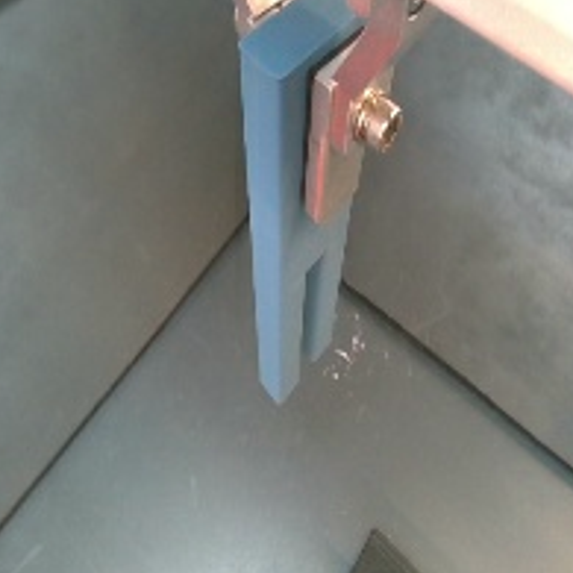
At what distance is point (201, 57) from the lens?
0.391 meters

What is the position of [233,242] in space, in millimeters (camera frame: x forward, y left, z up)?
(428, 49, 31)

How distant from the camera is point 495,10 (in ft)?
0.234

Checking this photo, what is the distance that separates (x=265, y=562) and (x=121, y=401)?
0.482ft

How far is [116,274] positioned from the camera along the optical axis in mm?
362

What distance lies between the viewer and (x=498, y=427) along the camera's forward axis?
35.7 centimetres

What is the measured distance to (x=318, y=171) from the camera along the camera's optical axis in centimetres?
13.5

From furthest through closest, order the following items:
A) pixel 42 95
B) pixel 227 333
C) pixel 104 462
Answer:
pixel 227 333 > pixel 104 462 > pixel 42 95

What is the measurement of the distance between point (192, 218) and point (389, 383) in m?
0.195

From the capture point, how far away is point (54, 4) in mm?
323

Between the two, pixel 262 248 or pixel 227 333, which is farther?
pixel 227 333

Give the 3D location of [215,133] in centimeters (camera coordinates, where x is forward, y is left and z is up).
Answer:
(40.5, 6.3, 10.2)

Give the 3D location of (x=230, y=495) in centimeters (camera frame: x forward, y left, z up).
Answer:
(34.0, 4.1, -11.5)

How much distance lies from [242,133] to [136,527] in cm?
26.2

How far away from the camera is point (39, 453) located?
33.8cm

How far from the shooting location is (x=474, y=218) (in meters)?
0.347

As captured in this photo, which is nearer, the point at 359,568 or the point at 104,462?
the point at 359,568

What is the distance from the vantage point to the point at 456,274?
0.357 m

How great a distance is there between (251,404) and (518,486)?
20.2 centimetres

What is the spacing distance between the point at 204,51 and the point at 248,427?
0.242 meters

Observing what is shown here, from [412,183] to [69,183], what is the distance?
0.264 meters

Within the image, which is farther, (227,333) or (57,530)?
(227,333)

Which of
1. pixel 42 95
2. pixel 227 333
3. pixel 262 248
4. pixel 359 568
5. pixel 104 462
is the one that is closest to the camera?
pixel 262 248
